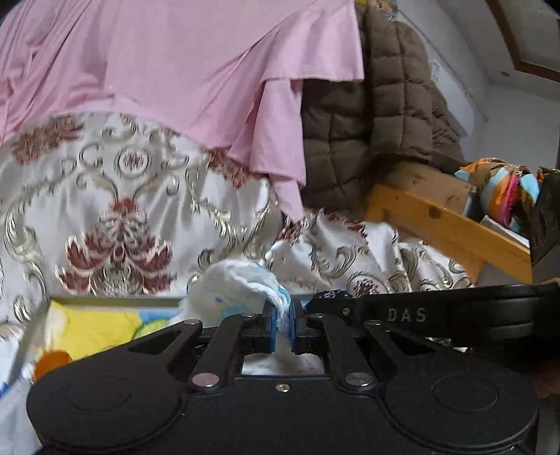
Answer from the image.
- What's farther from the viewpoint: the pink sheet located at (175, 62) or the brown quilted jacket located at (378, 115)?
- I think the pink sheet.
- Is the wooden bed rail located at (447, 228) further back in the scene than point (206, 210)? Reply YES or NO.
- YES
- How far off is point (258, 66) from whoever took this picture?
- The depth is 64.1 centimetres.
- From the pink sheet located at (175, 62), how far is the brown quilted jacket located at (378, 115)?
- It comes to 58.9 centimetres.
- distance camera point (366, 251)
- 41.9 centimetres.
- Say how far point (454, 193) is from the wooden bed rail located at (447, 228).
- Roughly 8.5 centimetres in a straight line.
